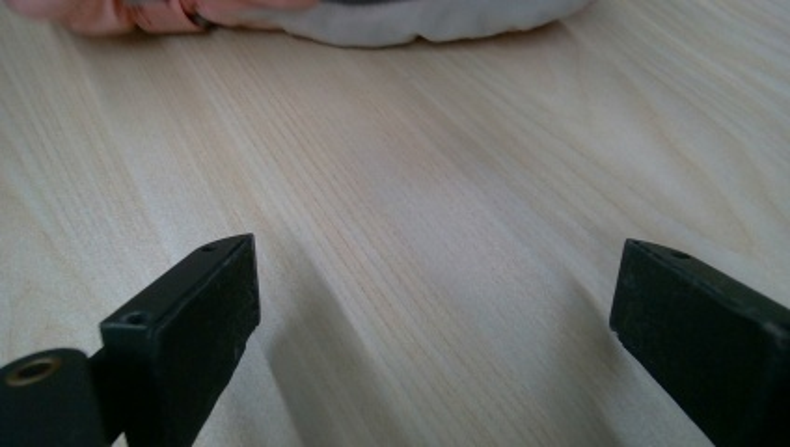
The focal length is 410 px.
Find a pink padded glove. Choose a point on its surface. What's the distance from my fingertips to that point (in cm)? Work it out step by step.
Where the fingertips would meet: pixel (426, 246), depth ≈ 11.2 cm
Pink padded glove: pixel (341, 23), depth ≈ 14.2 cm
Ahead = object depth - fingertip depth = 14.2 - 11.2 = 3.0 cm
Right of the fingertips ≈ -2.7 cm
Down from the fingertips ≈ -7.7 cm
Distance = √(ahead² + right² + down²) = √(3.0² + (-2.7)² + (-7.7)²) = 8.7 cm
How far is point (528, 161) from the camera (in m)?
0.125
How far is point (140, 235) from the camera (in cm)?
11.9
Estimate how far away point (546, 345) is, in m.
0.103
